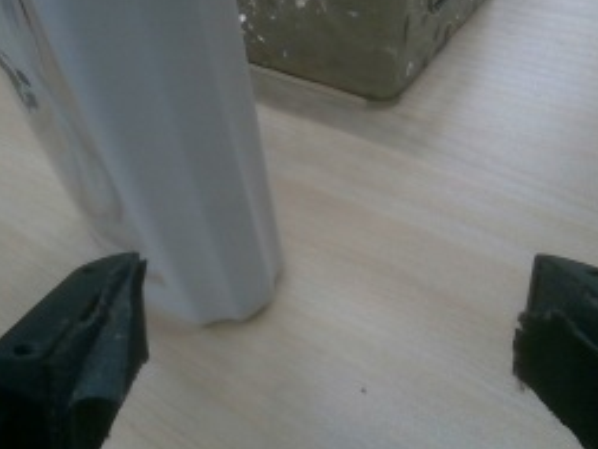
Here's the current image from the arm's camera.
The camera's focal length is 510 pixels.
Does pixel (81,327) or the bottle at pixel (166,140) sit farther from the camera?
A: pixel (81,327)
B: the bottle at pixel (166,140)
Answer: B
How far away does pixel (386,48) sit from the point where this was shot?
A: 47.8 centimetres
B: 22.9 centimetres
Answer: B
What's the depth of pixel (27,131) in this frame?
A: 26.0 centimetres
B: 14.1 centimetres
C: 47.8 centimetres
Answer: A
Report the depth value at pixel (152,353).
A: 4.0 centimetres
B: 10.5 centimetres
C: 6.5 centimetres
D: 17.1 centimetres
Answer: D
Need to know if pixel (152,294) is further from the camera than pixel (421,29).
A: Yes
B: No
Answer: B
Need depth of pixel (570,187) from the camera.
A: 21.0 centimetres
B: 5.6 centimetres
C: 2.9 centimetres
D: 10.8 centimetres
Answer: A
